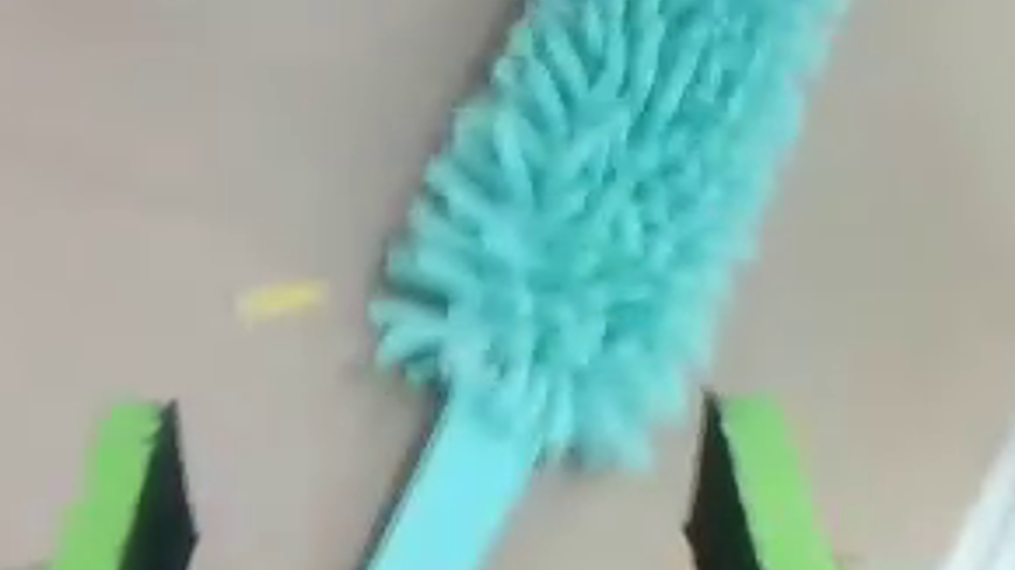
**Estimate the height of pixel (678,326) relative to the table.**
17 mm.

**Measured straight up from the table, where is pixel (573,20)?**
21 mm.

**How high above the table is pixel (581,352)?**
18 mm.

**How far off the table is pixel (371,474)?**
0 mm.

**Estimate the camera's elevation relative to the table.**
375 mm.

